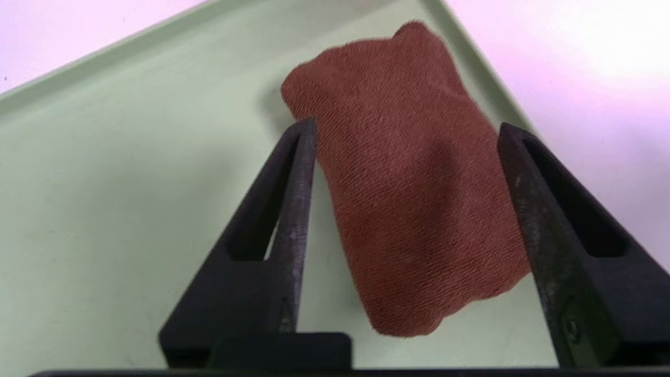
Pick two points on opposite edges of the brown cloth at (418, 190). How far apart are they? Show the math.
Physical span: about 11.0 cm
Edges: (361, 41), (463, 305)
Apparent span = sqrt((463 - 361)^2 + (305 - 41)^2) = 283 px
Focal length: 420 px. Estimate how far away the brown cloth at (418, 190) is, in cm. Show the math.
Depth = focal length * physical span / apparent span = 420 * 11.0 / 283 = 16.3 cm
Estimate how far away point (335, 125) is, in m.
0.17
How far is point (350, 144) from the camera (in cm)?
16.2
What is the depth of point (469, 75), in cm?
23.7
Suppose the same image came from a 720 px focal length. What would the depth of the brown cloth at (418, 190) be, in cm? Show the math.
Depth = focal length * physical span / apparent span = 720 * 11.0 / 283 = 28.0 cm
